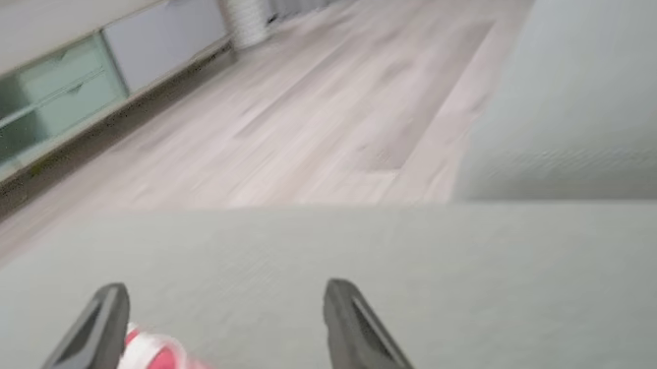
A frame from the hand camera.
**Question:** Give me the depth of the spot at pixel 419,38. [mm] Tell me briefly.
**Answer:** The depth is 2281 millimetres.

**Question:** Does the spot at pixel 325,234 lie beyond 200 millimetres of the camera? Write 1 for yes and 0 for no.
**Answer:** 1

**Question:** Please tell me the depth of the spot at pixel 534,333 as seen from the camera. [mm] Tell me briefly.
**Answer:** It's 217 millimetres away.

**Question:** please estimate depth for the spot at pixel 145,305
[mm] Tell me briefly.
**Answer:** Estimated at 306 millimetres.

